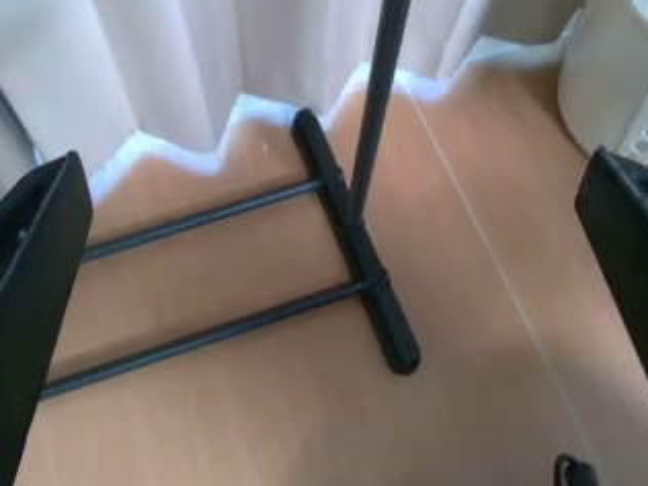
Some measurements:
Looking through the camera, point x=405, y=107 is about 104.6 cm away.
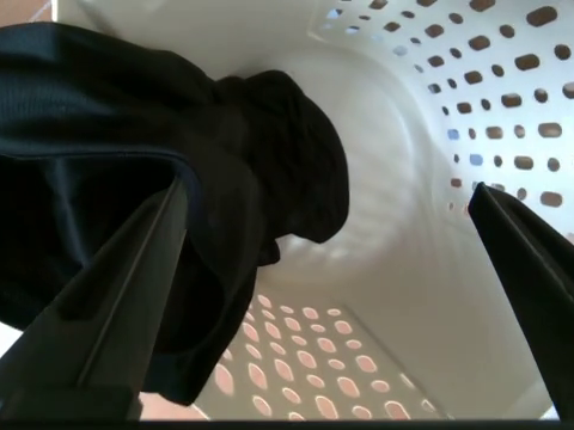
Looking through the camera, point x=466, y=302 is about 42.7 cm away.
